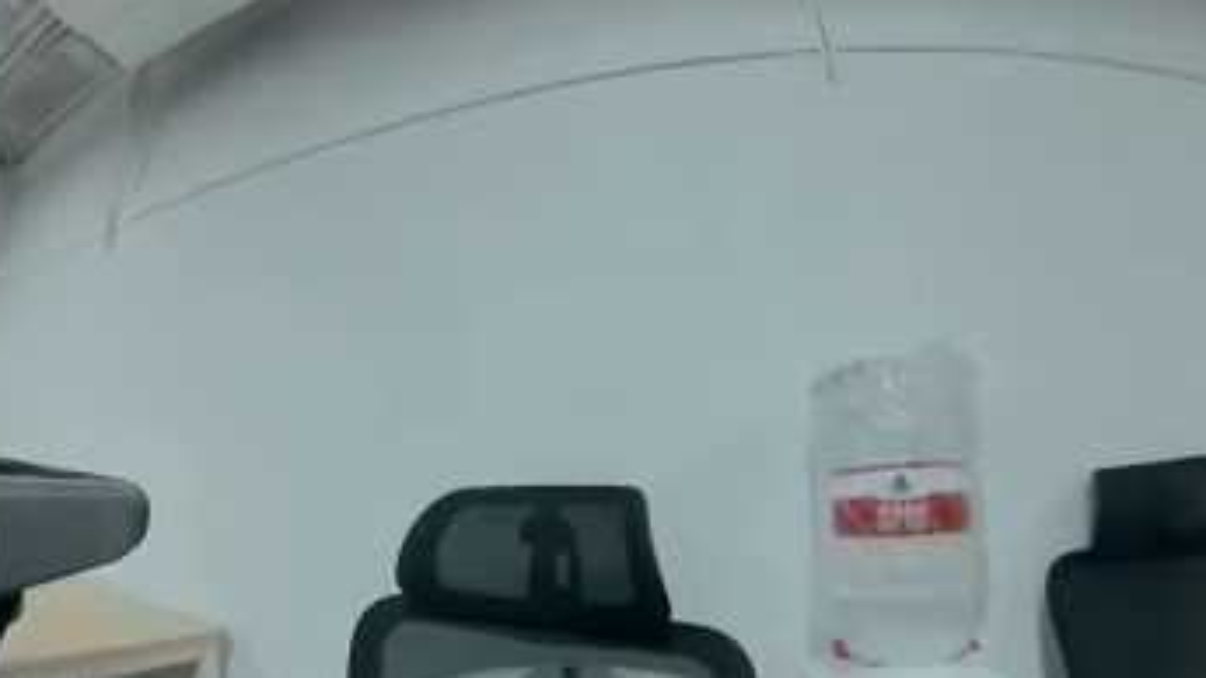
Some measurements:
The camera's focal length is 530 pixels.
- width (the headrest at (519, 557)): 17 cm
- measured depth of the headrest at (519, 557): 61 cm
